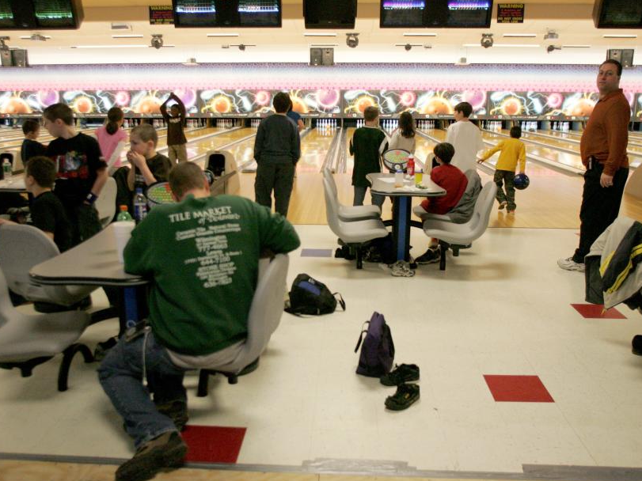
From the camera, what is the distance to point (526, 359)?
3.03 metres

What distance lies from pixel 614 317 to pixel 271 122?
9.60ft

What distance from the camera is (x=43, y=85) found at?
17540mm

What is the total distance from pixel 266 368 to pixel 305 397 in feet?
1.15

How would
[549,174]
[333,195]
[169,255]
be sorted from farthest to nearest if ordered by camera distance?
[549,174] > [333,195] > [169,255]

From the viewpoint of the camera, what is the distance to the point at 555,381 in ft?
9.21

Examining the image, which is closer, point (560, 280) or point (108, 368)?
point (108, 368)

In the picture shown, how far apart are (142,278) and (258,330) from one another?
475 mm

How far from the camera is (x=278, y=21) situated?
6007 mm

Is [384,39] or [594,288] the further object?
[384,39]

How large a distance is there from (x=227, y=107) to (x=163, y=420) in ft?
52.5

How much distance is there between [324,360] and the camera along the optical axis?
3000 mm

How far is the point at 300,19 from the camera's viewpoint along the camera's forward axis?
888 cm

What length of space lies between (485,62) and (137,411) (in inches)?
636

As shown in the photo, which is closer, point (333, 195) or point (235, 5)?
point (333, 195)

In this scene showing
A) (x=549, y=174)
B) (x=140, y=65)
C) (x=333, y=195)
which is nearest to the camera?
(x=333, y=195)

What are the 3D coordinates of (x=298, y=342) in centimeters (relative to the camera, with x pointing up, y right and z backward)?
(-55, -12, -320)

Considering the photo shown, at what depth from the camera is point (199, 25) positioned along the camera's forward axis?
610 cm

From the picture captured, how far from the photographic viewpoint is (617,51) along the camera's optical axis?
14.5 meters

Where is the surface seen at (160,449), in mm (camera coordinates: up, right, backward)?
(-721, -554, -2054)

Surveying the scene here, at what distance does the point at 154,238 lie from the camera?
2054mm

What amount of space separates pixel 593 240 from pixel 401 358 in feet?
7.06

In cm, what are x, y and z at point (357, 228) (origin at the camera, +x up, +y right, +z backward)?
(9, 27, -452)
